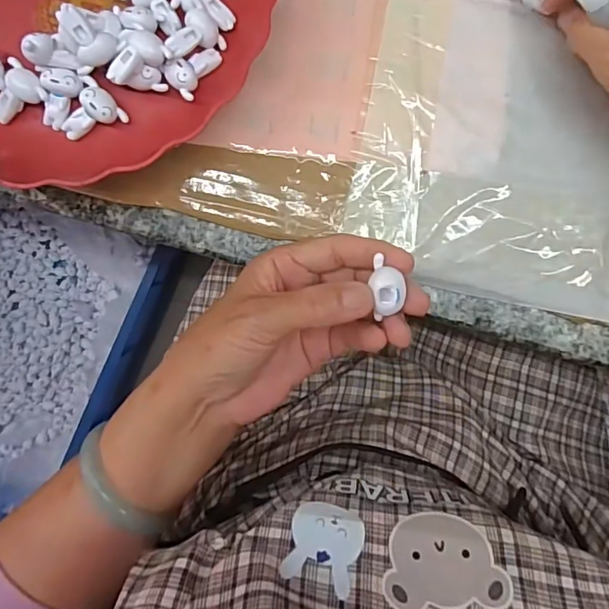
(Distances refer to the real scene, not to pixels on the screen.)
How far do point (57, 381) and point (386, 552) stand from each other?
95.0 cm

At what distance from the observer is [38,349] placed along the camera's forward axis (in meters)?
1.03

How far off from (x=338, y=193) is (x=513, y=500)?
0.24 metres

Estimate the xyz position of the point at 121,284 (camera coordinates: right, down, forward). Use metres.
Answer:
(-0.354, -0.050, 0.999)

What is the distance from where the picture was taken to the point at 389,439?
36.5 centimetres

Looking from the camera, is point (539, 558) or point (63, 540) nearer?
point (539, 558)

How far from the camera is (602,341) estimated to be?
0.33m

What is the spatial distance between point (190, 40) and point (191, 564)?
270 mm

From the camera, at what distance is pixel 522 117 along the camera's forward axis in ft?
1.01

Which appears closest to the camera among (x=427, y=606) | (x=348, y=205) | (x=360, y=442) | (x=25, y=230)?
(x=427, y=606)

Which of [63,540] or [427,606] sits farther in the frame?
[63,540]

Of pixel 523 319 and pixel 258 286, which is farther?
pixel 523 319

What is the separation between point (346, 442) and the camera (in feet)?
1.20

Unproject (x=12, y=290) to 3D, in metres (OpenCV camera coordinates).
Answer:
(-0.587, -0.041, 1.042)

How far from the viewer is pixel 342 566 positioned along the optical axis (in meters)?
0.24

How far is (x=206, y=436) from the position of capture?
0.29 meters

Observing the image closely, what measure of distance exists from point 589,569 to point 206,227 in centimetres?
25.6

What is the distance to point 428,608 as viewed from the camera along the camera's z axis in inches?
9.15

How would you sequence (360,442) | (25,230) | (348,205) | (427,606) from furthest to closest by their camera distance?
(25,230) → (360,442) → (348,205) → (427,606)

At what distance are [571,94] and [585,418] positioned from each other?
255 mm

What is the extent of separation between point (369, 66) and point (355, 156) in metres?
0.06

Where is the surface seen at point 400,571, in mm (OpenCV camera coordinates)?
(41, 108, 241)

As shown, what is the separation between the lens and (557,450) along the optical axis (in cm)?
41.5
